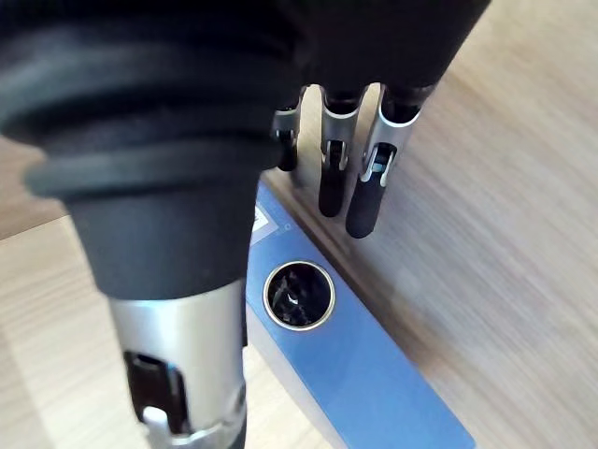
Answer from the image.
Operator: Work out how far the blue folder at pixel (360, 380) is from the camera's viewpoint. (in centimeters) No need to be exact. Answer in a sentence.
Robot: The camera is 11 centimeters from the blue folder at pixel (360, 380).
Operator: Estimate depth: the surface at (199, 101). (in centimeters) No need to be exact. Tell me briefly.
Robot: Somewhere near 5 centimeters.
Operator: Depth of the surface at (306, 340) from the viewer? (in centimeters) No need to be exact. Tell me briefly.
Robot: Around 11 centimeters.
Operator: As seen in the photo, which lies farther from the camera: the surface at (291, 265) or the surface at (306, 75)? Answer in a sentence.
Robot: It would be the surface at (291, 265).
